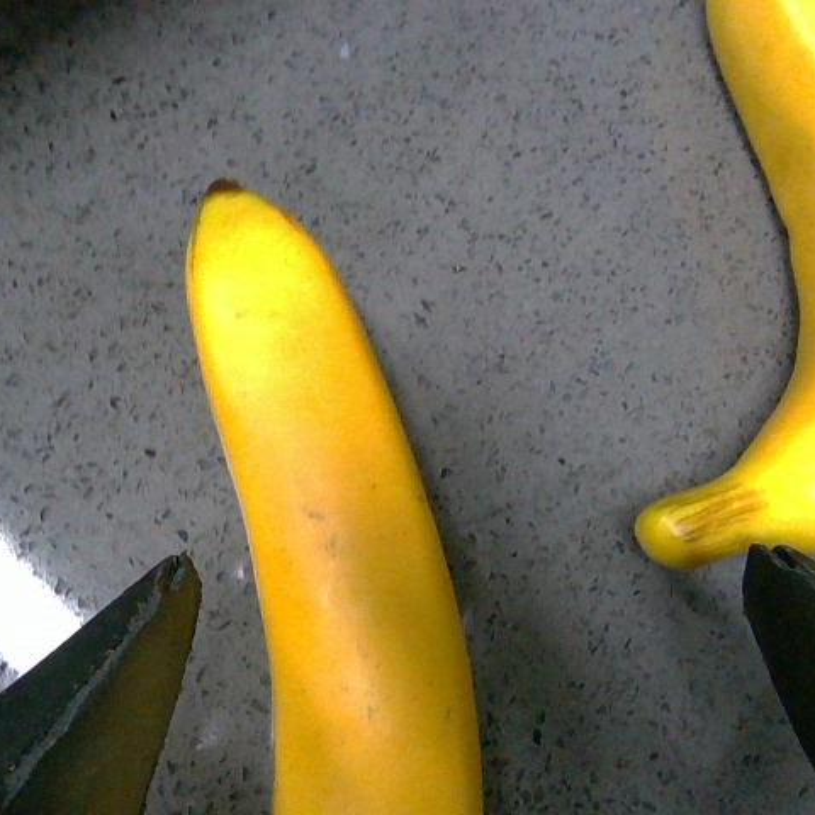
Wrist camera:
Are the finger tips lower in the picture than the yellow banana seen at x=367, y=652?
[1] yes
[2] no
[2]

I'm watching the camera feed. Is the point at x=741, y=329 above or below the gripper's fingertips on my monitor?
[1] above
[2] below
[1]

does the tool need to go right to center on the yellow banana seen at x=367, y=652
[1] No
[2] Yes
[1]

